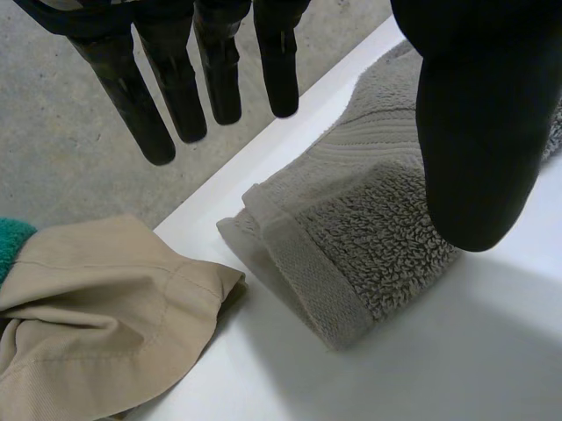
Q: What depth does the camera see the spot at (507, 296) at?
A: 10.6 centimeters.
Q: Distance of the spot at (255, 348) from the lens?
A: 16.0 centimeters.
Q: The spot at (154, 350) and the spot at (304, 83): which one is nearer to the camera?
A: The spot at (154, 350).
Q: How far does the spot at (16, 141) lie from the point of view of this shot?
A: 45.8 centimeters.
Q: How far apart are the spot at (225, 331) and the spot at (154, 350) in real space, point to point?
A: 4.2 centimeters.
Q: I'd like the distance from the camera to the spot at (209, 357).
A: 17.6 centimeters.
